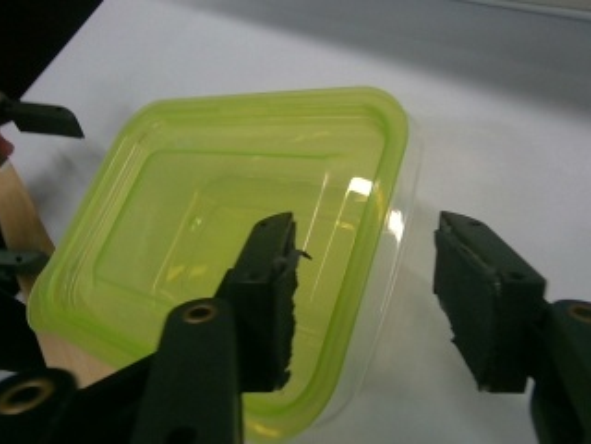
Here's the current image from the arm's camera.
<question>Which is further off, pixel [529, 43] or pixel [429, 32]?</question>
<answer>That would be pixel [429, 32].</answer>
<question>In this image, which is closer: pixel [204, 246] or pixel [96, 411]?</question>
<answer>Looks like pixel [96, 411].</answer>
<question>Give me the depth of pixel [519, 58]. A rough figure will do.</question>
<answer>The depth is 16 centimetres.</answer>
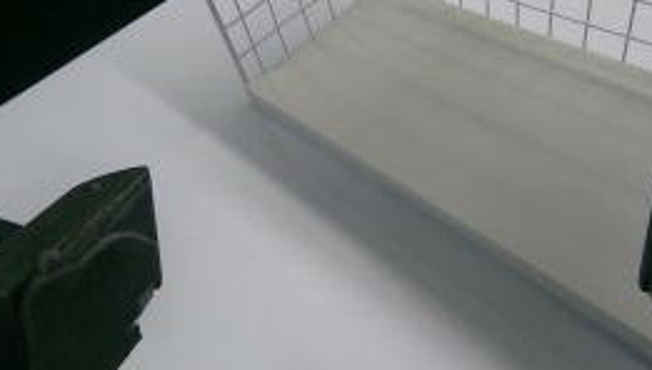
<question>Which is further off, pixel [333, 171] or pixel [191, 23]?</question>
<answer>That would be pixel [191, 23].</answer>
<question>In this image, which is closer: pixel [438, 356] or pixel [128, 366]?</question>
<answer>Looks like pixel [438, 356].</answer>
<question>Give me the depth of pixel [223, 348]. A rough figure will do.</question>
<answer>The depth is 29 centimetres.</answer>
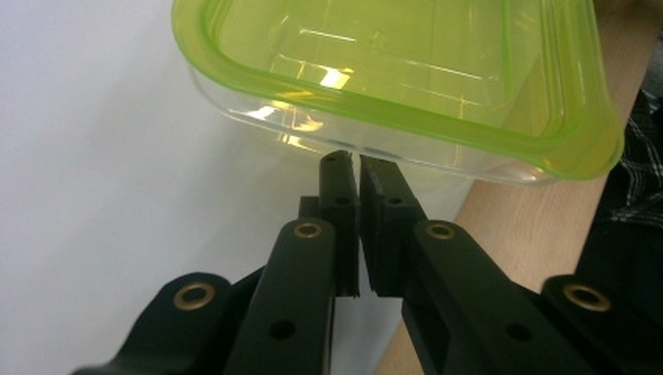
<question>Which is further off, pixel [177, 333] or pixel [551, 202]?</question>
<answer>That would be pixel [551, 202].</answer>
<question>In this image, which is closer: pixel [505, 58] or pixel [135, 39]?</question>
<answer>Looks like pixel [135, 39].</answer>
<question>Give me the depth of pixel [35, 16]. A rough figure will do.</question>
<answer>The depth is 13 centimetres.</answer>
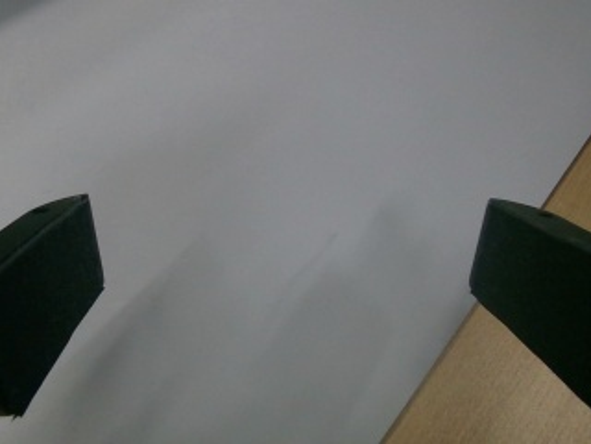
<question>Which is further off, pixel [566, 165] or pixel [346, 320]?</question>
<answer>That would be pixel [566, 165].</answer>
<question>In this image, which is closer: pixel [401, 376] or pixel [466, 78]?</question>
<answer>Looks like pixel [401, 376].</answer>
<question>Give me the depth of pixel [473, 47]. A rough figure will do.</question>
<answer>The depth is 19 centimetres.</answer>
